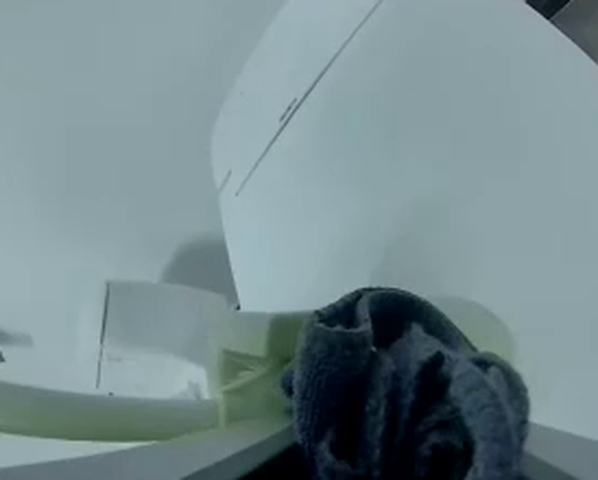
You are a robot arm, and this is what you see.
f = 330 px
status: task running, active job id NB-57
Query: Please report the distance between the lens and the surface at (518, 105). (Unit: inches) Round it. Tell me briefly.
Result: The distance from the camera to the surface at (518, 105) is 6 inches.
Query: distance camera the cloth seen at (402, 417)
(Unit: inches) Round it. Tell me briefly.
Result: The range from the camera to the cloth seen at (402, 417) is 3 inches.
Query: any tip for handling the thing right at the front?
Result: pinch a thick fold of the fabric and move it slowly so it doesn't slip or snag.
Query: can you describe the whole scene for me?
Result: a crumpled dark blue-grey cloth sits at the bottom of the view, by some pale yellow-green parts that look like the gripper. behind it are large, smooth white surfaces, some with thin dark lines. the light is cool and a bit dim.
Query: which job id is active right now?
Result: NB-57
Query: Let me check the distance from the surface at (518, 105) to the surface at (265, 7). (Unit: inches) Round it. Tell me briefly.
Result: Measured in 3D, the distance from the surface at (518, 105) to the surface at (265, 7) is 20 inches.
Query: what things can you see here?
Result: a dark cloth, pale green gripper parts, white surfaces
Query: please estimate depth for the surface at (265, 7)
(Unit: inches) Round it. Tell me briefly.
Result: The surface at (265, 7) appears at a camera distance of 20 inches.
